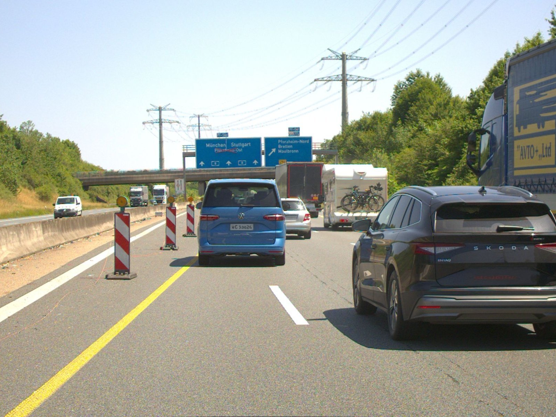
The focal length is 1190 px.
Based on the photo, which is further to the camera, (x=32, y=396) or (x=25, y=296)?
(x=25, y=296)

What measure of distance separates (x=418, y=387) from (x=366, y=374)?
779 mm

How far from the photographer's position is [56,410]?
847 centimetres

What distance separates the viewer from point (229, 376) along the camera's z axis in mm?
9991

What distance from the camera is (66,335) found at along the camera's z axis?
506 inches

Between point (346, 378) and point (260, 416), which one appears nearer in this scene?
point (260, 416)

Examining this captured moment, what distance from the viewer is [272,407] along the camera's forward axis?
28.5 feet

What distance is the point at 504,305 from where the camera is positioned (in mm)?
11115

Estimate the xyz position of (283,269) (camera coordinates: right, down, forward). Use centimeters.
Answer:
(11, 126, 2464)

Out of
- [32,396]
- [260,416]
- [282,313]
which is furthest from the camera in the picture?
[282,313]

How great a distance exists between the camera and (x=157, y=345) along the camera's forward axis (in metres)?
12.0

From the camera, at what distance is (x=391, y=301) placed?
13032mm

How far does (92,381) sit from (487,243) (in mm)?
3915

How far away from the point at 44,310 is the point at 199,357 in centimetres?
487

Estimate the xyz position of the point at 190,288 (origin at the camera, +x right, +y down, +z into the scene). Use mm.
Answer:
(-1432, 1303, 19607)

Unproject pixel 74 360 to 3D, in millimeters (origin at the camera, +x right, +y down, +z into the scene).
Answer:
(-1871, 1387, 10949)

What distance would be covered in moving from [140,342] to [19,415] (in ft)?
13.4

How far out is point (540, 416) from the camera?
8400 millimetres

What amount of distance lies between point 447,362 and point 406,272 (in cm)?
155

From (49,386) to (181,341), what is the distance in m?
3.08

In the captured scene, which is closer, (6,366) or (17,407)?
(17,407)

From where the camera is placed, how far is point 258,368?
10560 mm

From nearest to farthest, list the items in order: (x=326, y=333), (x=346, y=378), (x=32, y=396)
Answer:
(x=32, y=396) < (x=346, y=378) < (x=326, y=333)
